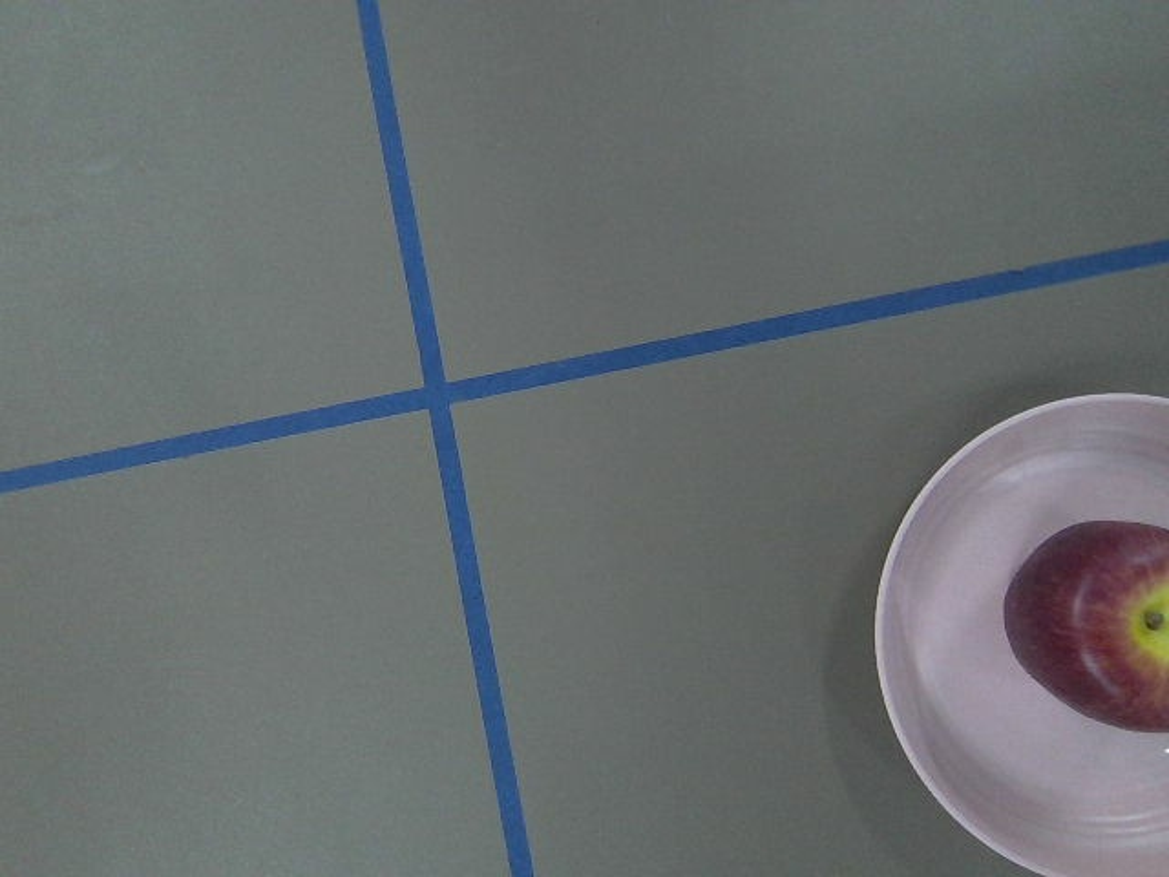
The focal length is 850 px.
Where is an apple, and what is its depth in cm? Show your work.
Location: (1085, 607)
Endpoints: (1085, 523), (1085, 715)
Span in the image = 715 - 523 = 192 px
Real span: about 7.2 cm
Distance from the camera = focal length * real span / span in the image = 850 * 7.2 / 192 = 31.9 cm
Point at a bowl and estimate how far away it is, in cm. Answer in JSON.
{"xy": [1062, 790], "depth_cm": 35.9}
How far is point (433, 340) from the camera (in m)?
0.400
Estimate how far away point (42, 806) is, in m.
0.401
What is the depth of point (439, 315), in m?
0.400
